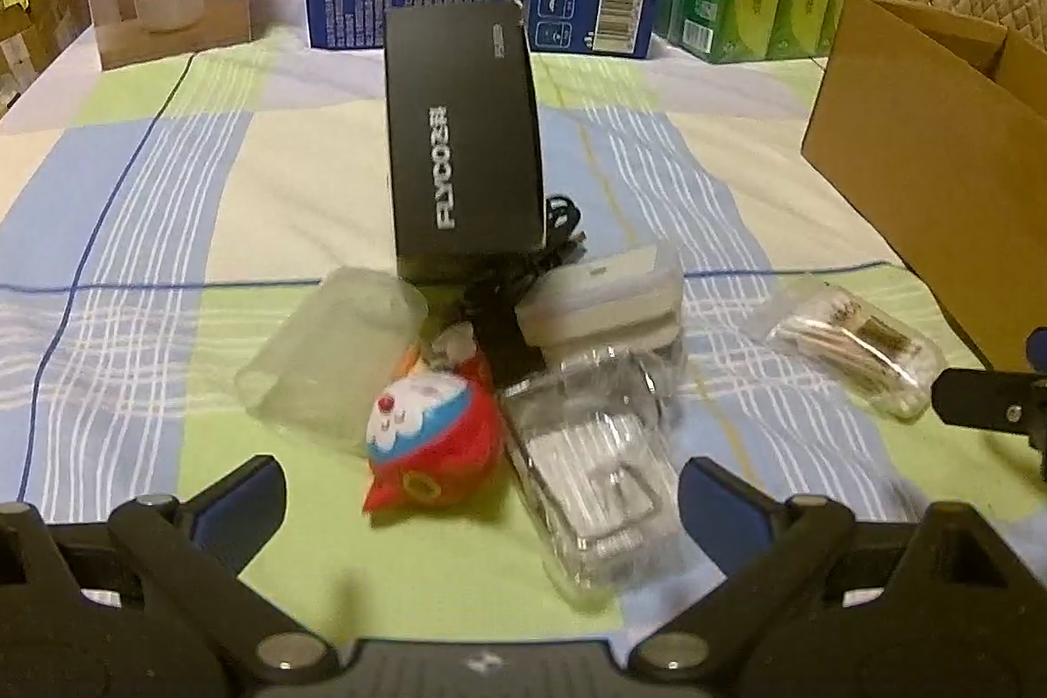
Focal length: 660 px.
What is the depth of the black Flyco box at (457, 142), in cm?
19.4
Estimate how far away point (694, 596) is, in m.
0.199
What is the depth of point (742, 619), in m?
0.064
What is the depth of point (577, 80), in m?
0.473
